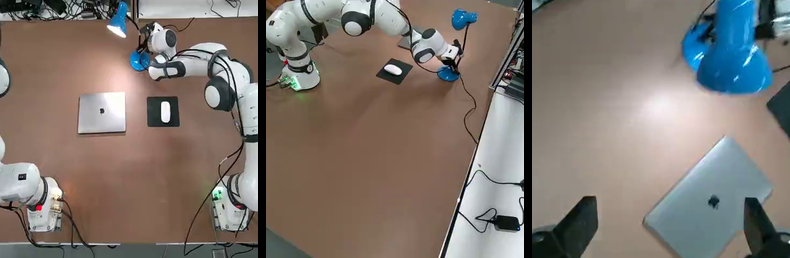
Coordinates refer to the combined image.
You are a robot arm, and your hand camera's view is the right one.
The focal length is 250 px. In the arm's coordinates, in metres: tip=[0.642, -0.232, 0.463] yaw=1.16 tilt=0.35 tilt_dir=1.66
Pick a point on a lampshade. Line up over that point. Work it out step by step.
Lampshade: at (734, 48)
Spot straight below the gripper: (625, 148)
Offset right in the picture: about 0.126 m
Offset up in the picture: about 0.156 m
Picture right, in the arm's axes = (cos(yaw), sin(yaw)) = (cos(1.16), sin(1.16)) = (0.399, 0.917)
Picture up, in the arm's axes = (-sin(yaw), cos(yaw)) = (-0.917, 0.399)
Move = offset right * picture right + offset up * picture up = 0.126 * (0.399, 0.917) + 0.156 * (-0.917, 0.399) = (-0.093, 0.178) m
Goal = tip + move = (0.642, -0.232) + (-0.093, 0.178) = (0.549, -0.054) m
Distance to move = sqrt((-0.093)^2 + 0.178^2) = 0.201 m
Lined up before the move (within 0.02 m)? 0.201 >= 0.02, so no
